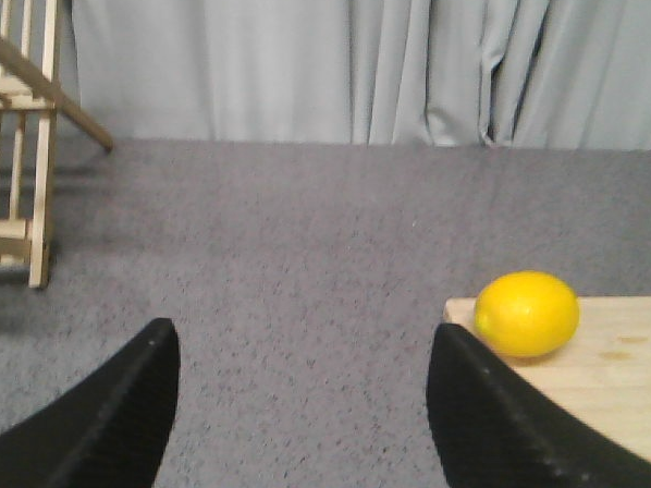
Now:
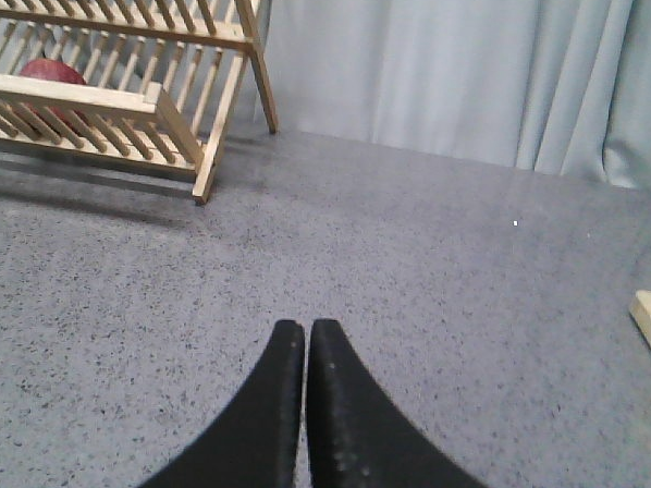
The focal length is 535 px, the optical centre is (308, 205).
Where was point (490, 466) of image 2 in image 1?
out of view
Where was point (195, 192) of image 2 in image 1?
[32, 281]
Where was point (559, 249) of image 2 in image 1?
[388, 251]
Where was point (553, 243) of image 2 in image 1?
[384, 243]
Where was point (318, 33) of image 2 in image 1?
[132, 42]
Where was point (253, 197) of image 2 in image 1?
[96, 261]
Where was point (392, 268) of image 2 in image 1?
[243, 323]
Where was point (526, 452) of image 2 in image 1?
out of view
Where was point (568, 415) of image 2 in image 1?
[391, 456]
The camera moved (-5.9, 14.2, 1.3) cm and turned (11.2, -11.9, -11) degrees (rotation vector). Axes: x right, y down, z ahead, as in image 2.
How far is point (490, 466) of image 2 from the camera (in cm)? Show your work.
In image 1: out of view, so can't triangulate
Depth ≈ 27.0 cm
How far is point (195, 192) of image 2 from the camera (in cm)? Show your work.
In image 1: (32, 281)
Lens distortion: small
Without the rotation = (32, 281) rotated by (-11.2, 11.9, 11) degrees = (135, 338)
Shift in y = 338 - 192 = 146 px
Pixels from centre = 338 - 205 = 133 px
Depth = (focal length · move down - pixels from centre · move ahead) / shift = (535 · 14.2 - 133 · 1.3) / 146 = (7597 - 172.9) / 146 = 7424.1 / 146 = 50.9 cm
